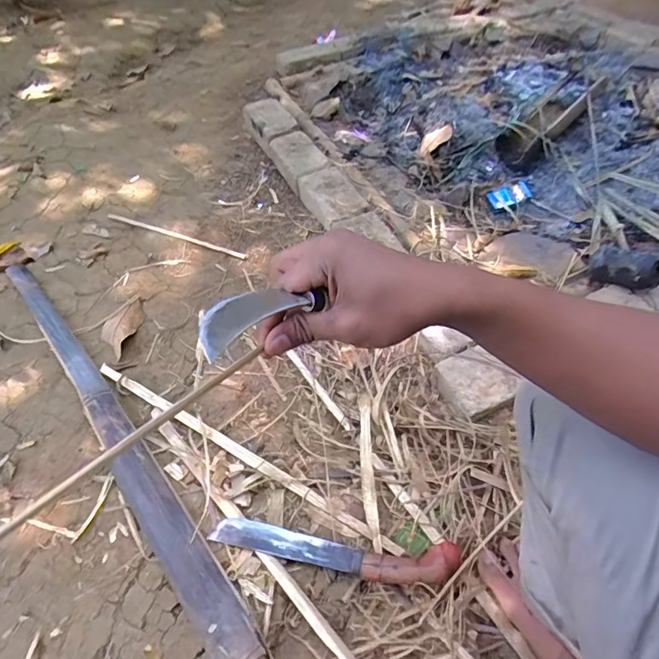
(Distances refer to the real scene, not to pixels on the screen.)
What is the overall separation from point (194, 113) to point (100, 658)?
161.8cm

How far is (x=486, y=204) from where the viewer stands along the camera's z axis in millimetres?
1233

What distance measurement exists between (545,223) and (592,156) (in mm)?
253

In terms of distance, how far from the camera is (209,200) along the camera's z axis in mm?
1340

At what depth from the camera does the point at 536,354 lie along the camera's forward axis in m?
0.32

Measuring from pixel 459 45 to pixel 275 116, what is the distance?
0.85 metres

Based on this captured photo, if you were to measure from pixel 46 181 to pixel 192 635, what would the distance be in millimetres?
1416

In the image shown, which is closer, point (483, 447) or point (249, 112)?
point (483, 447)

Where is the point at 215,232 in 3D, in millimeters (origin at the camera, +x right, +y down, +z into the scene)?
(-293, -248, 1238)

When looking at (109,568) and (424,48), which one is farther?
(424,48)

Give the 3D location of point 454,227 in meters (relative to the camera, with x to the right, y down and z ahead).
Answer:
(0.282, -0.229, 1.085)

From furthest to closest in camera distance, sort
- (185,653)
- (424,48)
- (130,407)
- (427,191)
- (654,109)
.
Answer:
1. (424,48)
2. (654,109)
3. (427,191)
4. (130,407)
5. (185,653)

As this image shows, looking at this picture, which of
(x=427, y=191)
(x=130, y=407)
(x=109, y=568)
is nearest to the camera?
(x=109, y=568)

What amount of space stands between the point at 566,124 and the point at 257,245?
85.3cm

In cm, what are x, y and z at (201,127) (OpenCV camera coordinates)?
(-42.7, -67.4, 161.1)

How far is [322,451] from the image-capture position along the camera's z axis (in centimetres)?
78.2

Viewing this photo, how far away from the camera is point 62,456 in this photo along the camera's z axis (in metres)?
0.85

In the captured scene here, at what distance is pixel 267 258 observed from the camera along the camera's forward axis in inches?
45.24

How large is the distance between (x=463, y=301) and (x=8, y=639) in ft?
2.57

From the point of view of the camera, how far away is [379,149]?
1.34 meters

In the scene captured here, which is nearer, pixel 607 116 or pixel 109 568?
pixel 109 568

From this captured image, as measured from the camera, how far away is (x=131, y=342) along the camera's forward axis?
101.7 cm

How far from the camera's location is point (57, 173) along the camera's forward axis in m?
1.53
